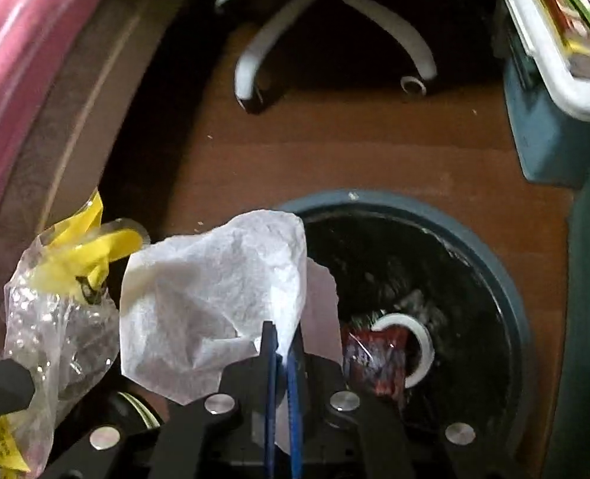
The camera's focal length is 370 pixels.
Q: Estimate how far from the lens the spot at pixel <30, 200> is. Use a full sentence.
A: In camera coordinates, the spot at pixel <30, 200> has a depth of 411 mm.
Q: Between the spot at pixel <287, 54> and the spot at pixel <434, 260>, which is further from where the shot was taken? Use a full sentence.
A: Of the spot at pixel <434, 260> and the spot at pixel <287, 54>, the more distant from the viewpoint is the spot at pixel <287, 54>.
Q: The spot at pixel <183, 106> — depth? Use a full sentence.
A: The picture puts the spot at pixel <183, 106> at a depth of 768 mm.
Q: Please compare the spot at pixel <48, 28> and the spot at pixel <250, 279> and say which is nearer to the camera. Use a full sentence.
A: In the comparison between the spot at pixel <48, 28> and the spot at pixel <250, 279>, the closer to the camera is the spot at pixel <250, 279>.
Q: Looking at this photo, what's the depth of the spot at pixel <18, 367>? Use a full sentence.
A: The distance between the lens and the spot at pixel <18, 367> is 95 mm.
Q: distance from the spot at pixel <287, 54> to the spot at pixel <434, 260>? Use a full sentence.
A: A string stretched from the spot at pixel <287, 54> to the spot at pixel <434, 260> would measure 640 mm.
Q: Give the 3D distance separating the spot at pixel <183, 106> and the spot at pixel <48, 28>. Use a full sentence.
A: The straight-line distance between the spot at pixel <183, 106> and the spot at pixel <48, 28> is 401 mm.
Q: how far away is the spot at pixel <30, 200> from the spot at pixel <18, 367>
Reply in plain English.
A: Straight-line distance, the spot at pixel <18, 367> to the spot at pixel <30, 200>: 429 mm.
